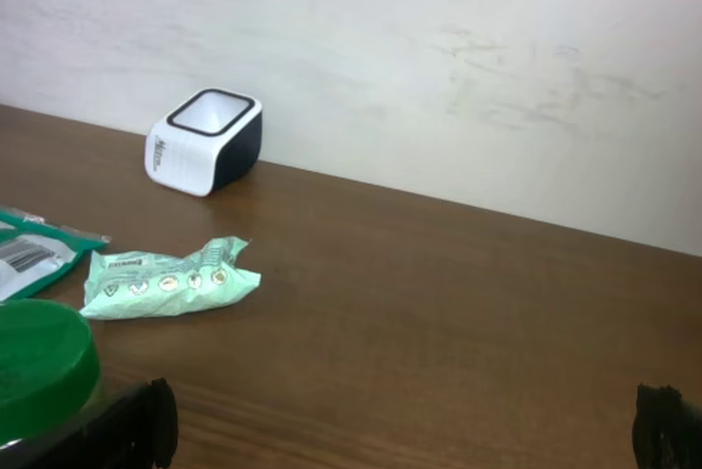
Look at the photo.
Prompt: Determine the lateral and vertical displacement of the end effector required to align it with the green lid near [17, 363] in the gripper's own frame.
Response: It's 15.6 cm to the left and 5.4 cm down.

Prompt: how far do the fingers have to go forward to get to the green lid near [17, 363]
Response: Still 8.0 cm.

